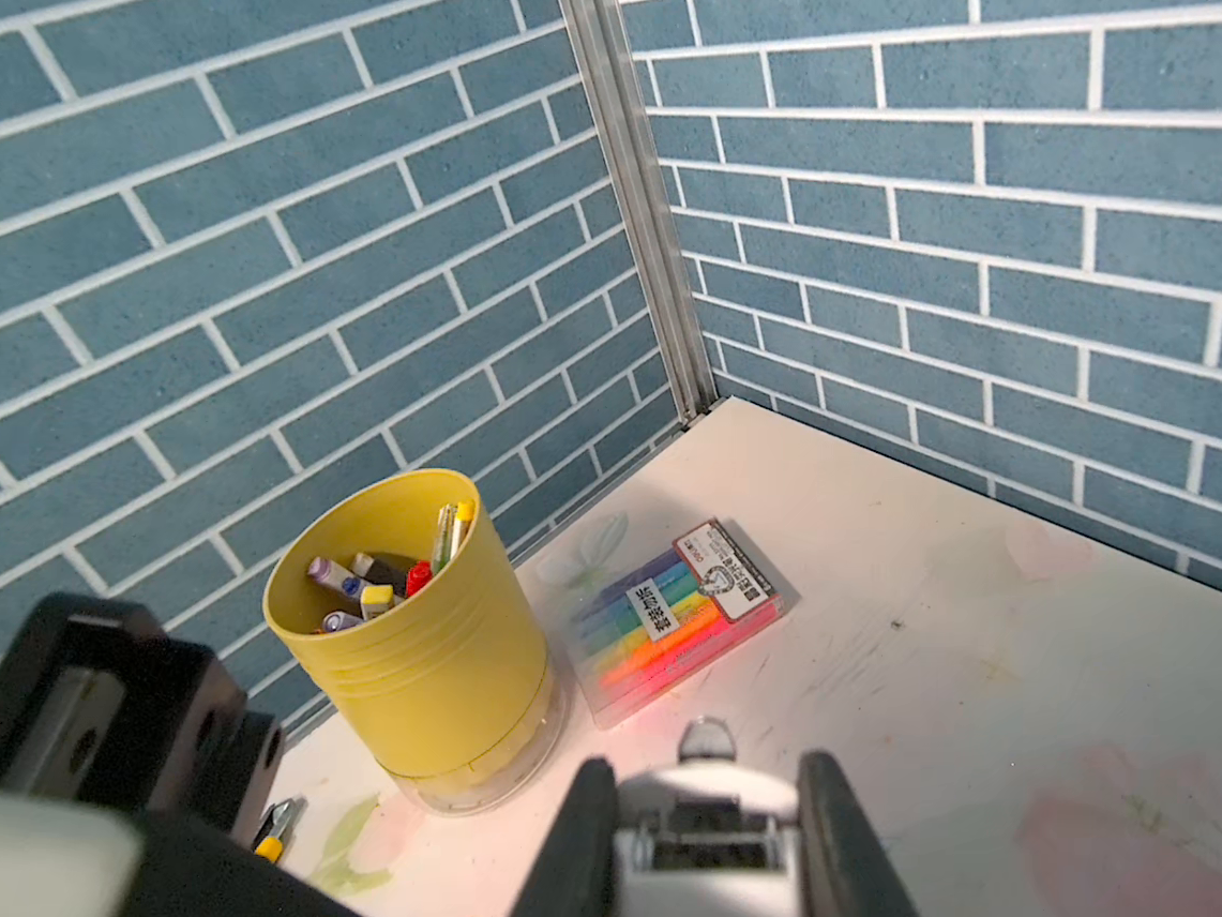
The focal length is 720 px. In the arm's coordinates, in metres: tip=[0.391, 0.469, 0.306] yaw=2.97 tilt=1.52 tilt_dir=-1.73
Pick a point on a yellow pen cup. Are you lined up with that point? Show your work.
Yellow pen cup: pixel (440, 681)
Spot straight below the gripper: (695, 786)
Error right in the picture ~ -0.180 m
Error up in the picture ~ 0.195 m
Picture right, in the arm's axes = (cos(yaw), sin(yaw)) = (cos(2.97), sin(2.97)) = (-0.985, 0.171)
Picture up, in the arm's axes = (-sin(yaw), cos(yaw)) = (-0.171, -0.985)
Move = error right * picture right + error up * picture up = -0.180 * (-0.985, 0.171) + 0.195 * (-0.171, -0.985) = (0.144, -0.223) m
Goal = tip + move = (0.391, 0.469) + (0.144, -0.223) = (0.535, 0.246) m
Distance to move = sqrt(0.144**2 + (-0.223)**2) = 0.265 m
Lined up (within 0.02 m)? 0.265 >= 0.02, so no
